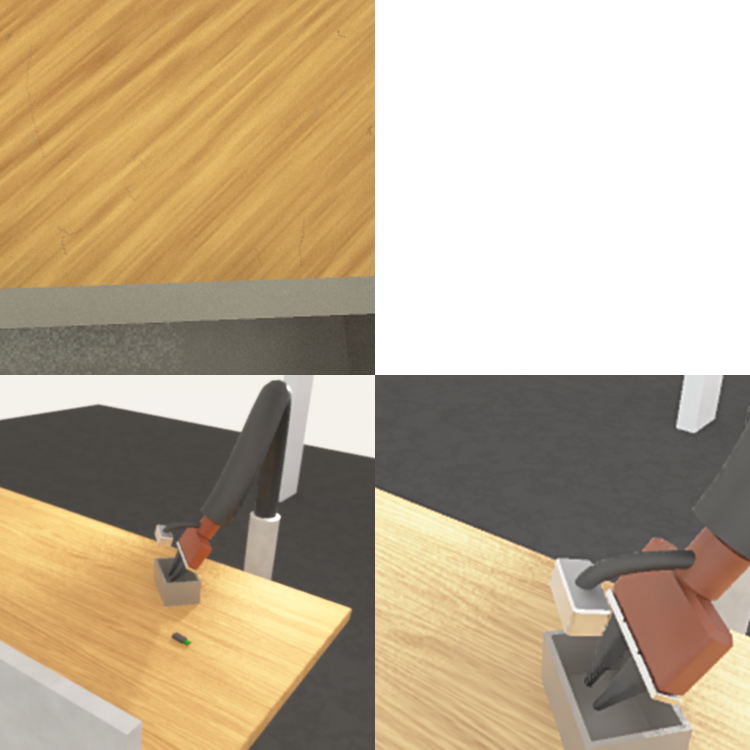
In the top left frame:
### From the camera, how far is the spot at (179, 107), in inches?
Around 5.4 inches

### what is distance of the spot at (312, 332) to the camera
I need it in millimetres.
Around 124 millimetres

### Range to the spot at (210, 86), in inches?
Around 5.5 inches

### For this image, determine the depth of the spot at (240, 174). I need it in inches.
Around 5.3 inches

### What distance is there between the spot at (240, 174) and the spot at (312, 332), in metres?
Around 0.043 metres

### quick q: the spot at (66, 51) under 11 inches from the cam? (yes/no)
Yes

